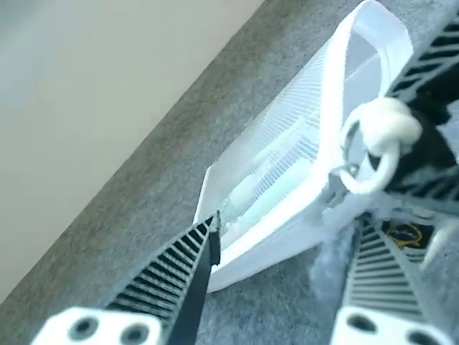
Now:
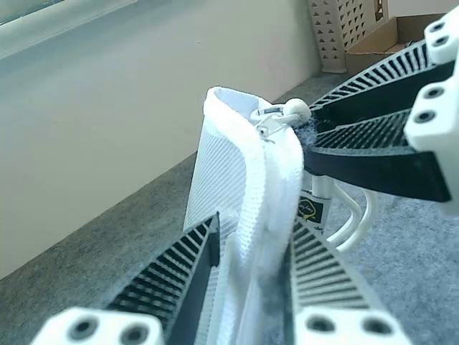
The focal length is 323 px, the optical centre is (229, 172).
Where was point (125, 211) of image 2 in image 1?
[124, 181]
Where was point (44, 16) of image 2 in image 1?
out of view
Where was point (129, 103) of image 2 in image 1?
[90, 62]
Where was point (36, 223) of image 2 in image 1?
[39, 215]
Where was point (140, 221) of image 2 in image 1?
[142, 188]
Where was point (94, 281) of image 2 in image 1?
[111, 260]
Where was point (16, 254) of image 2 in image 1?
[31, 248]
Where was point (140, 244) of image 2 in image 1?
[146, 212]
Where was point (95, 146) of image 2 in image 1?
[70, 121]
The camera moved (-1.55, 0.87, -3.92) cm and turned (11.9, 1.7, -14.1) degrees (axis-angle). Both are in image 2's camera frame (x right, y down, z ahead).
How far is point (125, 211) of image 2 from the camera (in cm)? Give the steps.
Same point in image 1: (124, 181)
Lens distortion: small
Without the rotation = (124, 181) rotated by (-11.9, -1.7, 14.1) degrees = (104, 221)
Parallax in x = 104 - 125 = -21 px
Pixels from centre = 104 - 229 = -125 px
Depth = (focal length * move right - pixels from centre * move ahead) / parallax = (323 * (-1.55) - (-125) * (-3.92)) / (-21) = (-500.65 - 490) / (-21) = -990.65 / (-21) = 47.2 cm
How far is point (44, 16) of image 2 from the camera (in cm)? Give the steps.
Same point in image 1: out of view, so can't triangulate
Estimated depth: about 37.7 cm
